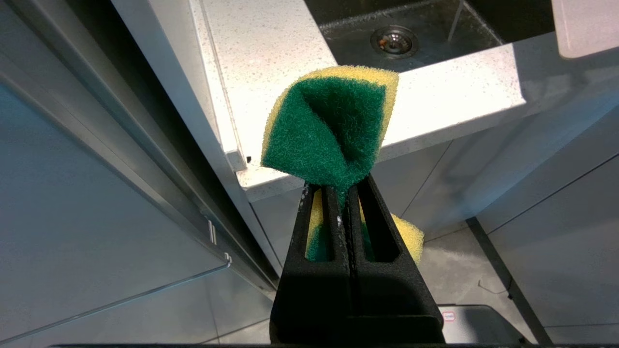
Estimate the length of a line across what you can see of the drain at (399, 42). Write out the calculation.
Actual size ≈ 11.8 cm
Edge pixels: (370, 42), (418, 42)
Apparent size = 418 − 370 = 48 px
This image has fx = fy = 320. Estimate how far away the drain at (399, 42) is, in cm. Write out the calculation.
Distance from the camera = focal length × actual size ÷ apparent size = 320 × 11.8 ÷ 48 = 78.7 cm
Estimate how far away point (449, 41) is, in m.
0.776
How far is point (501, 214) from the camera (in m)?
0.976
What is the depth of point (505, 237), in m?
1.003
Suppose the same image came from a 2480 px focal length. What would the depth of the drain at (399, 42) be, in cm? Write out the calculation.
Distance from the camera = focal length × actual size ÷ apparent size = 2480 × 11.8 ÷ 48 = 609.7 cm
